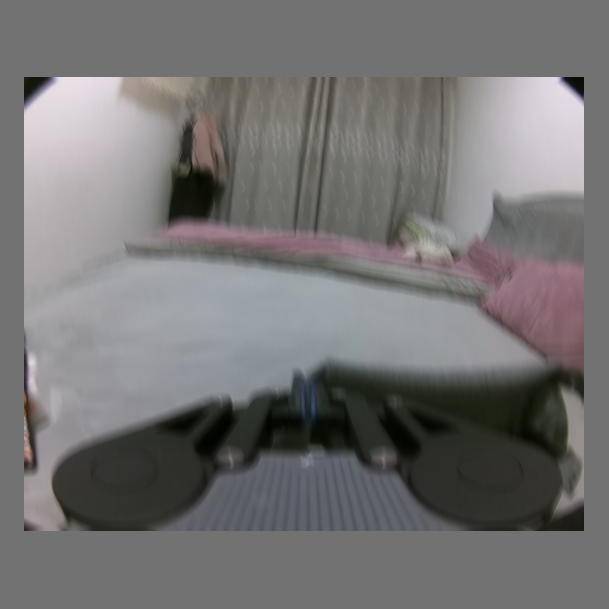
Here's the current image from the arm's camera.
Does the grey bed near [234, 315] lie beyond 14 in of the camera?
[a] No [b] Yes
b
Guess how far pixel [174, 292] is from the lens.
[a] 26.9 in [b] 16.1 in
a
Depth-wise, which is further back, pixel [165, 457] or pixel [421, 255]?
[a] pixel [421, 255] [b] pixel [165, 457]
a
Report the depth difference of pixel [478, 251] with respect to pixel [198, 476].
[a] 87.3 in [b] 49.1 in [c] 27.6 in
b
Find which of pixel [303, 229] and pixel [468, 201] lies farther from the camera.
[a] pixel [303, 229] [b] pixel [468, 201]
a
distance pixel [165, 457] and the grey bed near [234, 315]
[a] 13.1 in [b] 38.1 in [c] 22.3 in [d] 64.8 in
c
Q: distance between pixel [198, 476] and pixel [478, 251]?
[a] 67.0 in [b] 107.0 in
a
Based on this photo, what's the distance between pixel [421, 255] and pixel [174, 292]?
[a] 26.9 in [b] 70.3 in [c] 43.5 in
c
